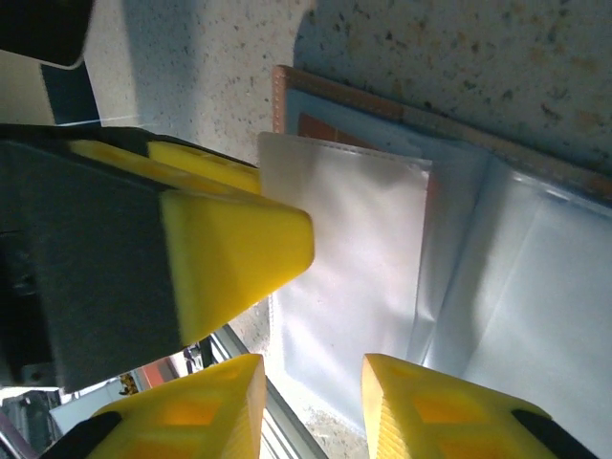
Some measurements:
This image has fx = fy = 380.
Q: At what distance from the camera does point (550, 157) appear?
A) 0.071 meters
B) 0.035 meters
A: A
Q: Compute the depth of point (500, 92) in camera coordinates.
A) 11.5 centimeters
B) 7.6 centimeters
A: B
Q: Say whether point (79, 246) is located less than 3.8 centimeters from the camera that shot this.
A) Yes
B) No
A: B
